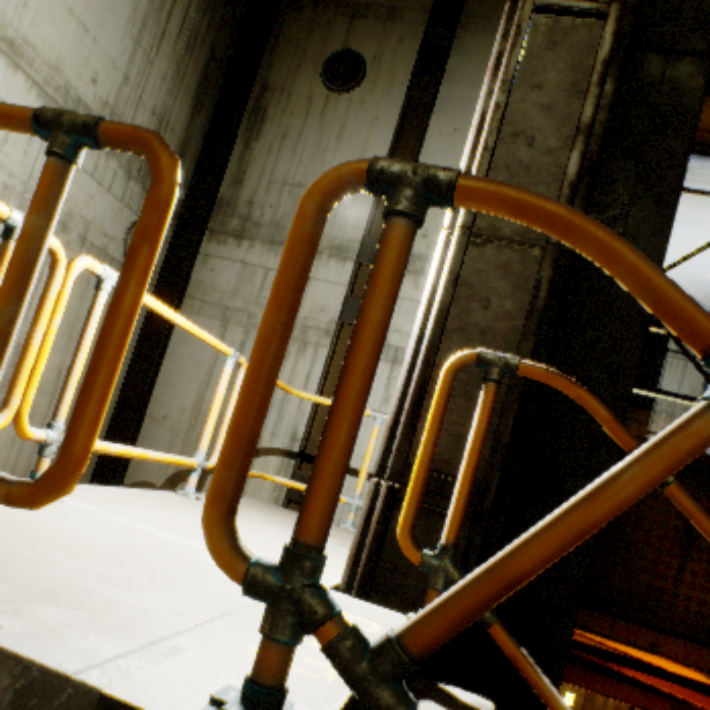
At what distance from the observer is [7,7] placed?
24.7ft

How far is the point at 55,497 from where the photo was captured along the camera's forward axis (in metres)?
1.61

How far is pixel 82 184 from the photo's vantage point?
30.3ft

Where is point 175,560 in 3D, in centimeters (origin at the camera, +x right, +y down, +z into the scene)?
(-80, 92, 281)

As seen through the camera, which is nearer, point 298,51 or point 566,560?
point 566,560

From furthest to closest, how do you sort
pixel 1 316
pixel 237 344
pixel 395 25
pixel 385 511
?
pixel 395 25 → pixel 237 344 → pixel 385 511 → pixel 1 316

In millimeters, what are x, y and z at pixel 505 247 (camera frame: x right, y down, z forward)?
(848, -600, 3768)

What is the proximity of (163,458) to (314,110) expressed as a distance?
28.6 feet

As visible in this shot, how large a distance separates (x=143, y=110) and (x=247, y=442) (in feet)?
32.8

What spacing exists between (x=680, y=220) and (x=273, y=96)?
8.74m

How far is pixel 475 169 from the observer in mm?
3851

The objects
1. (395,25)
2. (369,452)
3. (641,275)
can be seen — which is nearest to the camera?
(641,275)

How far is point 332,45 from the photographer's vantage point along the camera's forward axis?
40.1 feet

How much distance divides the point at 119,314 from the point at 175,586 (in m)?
1.19

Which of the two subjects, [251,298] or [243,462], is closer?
[243,462]

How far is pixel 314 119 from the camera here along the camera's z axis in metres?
11.9

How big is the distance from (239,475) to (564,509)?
734 millimetres

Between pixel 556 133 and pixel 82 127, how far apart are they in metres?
2.87

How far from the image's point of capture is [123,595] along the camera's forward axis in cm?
205

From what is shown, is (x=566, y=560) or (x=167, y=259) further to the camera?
(x=167, y=259)

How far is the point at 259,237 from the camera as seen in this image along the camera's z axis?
38.0ft

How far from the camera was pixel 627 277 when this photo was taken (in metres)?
1.46

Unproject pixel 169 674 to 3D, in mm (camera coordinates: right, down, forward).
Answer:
(-448, 771, 1509)
